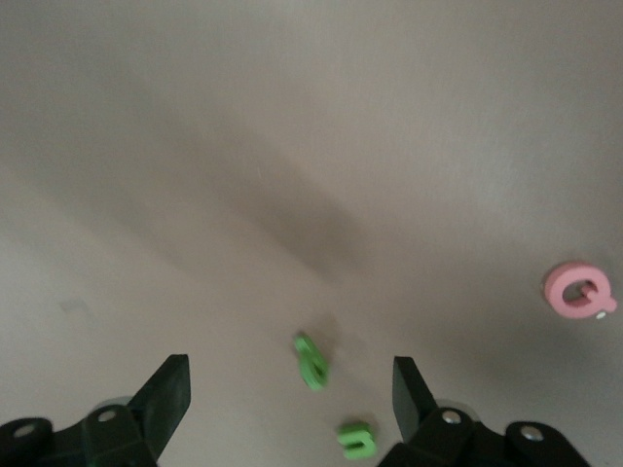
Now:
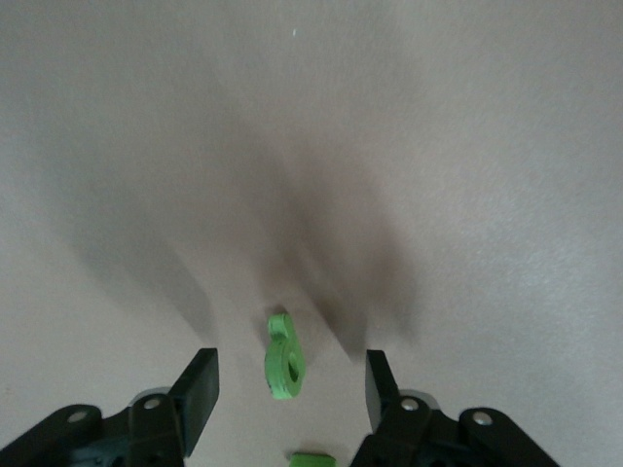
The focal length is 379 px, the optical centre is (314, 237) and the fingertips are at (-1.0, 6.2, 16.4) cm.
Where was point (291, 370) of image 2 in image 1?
[317, 369]
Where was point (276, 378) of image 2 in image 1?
[308, 376]
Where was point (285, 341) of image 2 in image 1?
[308, 351]
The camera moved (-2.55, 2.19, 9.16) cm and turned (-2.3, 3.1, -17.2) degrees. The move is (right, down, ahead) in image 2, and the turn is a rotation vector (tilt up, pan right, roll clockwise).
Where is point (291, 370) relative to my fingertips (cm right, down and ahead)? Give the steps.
Same point in image 1: (317, 369)
Lens distortion: small
With the camera's turn undone = (317, 369) rotated by (2.3, -3.1, 17.2) degrees = (260, 345)
Parallax in x = 260 - 291 = -31 px
Pixels from centre = 260 - 314 = -54 px
Depth = (focal length * move right - pixels from centre * move ahead) / parallax = (379 * (-2.55) - (-54) * 9.16) / (-31) = (-966.45 - (-494.64)) / (-31) = -471.81 / (-31) = 15.2 cm
Right of the camera = (x - centre x) * depth / focal length = (291 - 314) * 15.2 / 379 = -0.9 cm
Down from the camera = (y - centre y) * depth / focal length = (370 - 237) * 15.2 / 379 = 5.3 cm
Offset = (right, down, depth) - fingertips = (-0.9, 5.3, 15.2) - (-1.0, 6.2, 16.4) = (0.1, -0.9, -1.2) cm
Would closing now pinch that exact spot? yes
